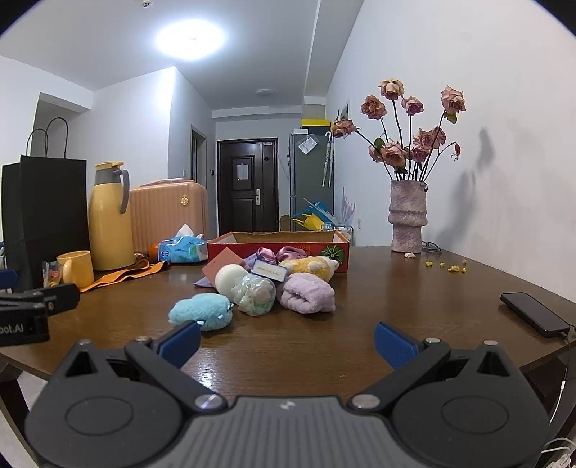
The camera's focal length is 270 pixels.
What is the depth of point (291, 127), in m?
4.692
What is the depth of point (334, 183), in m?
3.223
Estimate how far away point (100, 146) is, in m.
2.618
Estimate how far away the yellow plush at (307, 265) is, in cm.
51.4
